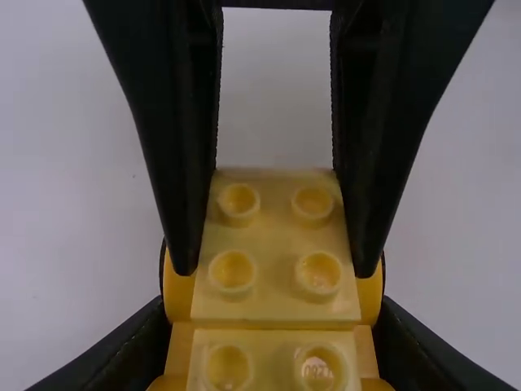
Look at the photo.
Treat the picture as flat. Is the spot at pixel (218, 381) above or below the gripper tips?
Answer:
In the picture, the spot at pixel (218, 381) is below the gripper tips.
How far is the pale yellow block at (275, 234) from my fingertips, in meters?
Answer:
That's about 0.036 m.
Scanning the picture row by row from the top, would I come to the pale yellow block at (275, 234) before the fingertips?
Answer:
Yes.
